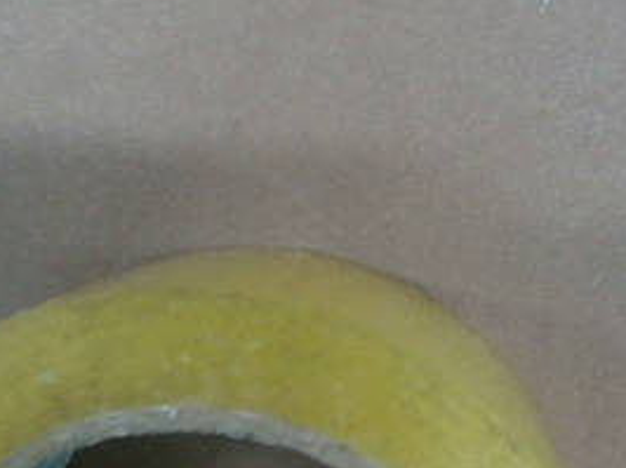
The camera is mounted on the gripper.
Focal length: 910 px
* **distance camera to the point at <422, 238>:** 6 inches.
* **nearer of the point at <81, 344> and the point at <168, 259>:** The point at <81, 344>.
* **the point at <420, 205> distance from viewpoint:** 6 inches.
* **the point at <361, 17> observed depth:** 6 inches.
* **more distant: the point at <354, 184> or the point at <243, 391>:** The point at <354, 184>.
